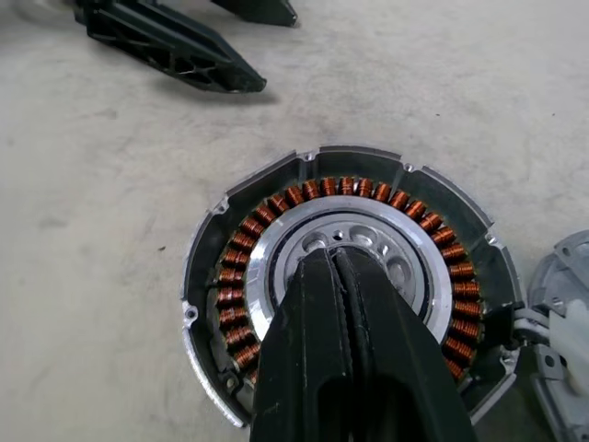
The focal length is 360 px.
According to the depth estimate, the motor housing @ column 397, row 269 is 0.110 m from the camera.
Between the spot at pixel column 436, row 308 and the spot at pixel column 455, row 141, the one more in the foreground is the spot at pixel column 436, row 308.
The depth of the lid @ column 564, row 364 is 0.088 m.
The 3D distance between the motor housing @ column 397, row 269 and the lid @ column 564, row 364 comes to 0.046 m.
